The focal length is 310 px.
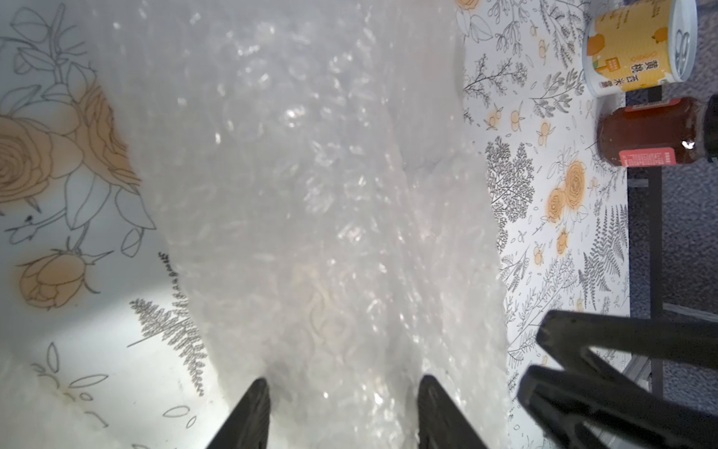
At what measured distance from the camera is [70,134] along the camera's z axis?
0.330 feet

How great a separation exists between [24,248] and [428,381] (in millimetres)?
135

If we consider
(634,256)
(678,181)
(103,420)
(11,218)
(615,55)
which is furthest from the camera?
(634,256)

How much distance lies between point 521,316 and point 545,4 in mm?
250

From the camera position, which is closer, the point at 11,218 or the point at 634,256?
the point at 11,218

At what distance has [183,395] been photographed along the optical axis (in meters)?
0.13

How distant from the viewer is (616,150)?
337mm

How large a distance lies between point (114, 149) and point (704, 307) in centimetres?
66.6

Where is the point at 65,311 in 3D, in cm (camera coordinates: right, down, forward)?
(-10.3, 2.9, 10.5)

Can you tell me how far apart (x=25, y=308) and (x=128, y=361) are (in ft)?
0.12

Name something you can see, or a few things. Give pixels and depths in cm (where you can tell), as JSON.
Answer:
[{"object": "bubble wrap", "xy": [298, 153]}, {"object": "shut yellow can", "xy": [634, 43], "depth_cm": 28.7}]

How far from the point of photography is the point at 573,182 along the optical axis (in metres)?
0.33

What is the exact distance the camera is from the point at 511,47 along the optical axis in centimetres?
24.8

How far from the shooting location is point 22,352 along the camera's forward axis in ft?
0.33

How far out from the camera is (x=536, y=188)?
286 mm

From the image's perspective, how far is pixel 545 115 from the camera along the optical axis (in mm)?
285

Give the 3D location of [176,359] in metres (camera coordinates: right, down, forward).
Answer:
(-0.076, 0.052, 0.128)

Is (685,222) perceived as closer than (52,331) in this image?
No
